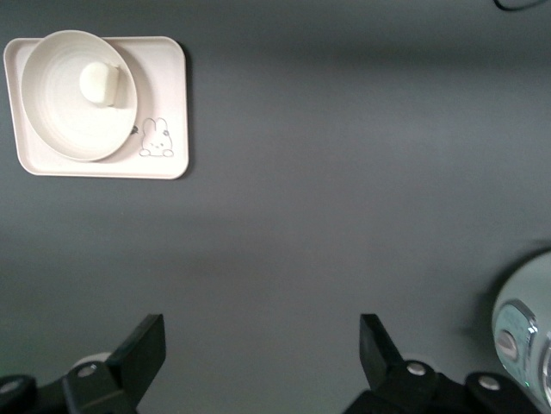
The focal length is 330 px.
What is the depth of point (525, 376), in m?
0.456
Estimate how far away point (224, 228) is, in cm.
57.3
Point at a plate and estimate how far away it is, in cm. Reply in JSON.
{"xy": [84, 131], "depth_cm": 56.2}
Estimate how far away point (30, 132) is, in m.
0.573
